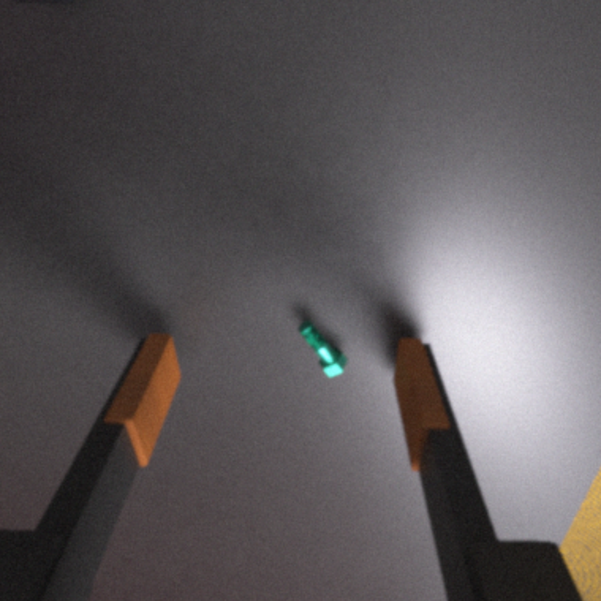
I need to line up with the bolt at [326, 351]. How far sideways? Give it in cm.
Right by 1.5 cm
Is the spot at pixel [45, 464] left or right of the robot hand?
Left
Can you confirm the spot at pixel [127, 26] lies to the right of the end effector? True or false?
False
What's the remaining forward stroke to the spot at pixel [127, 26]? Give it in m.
Approx. 0.007 m
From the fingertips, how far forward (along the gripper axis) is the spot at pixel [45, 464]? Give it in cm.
Approx. 0.8 cm
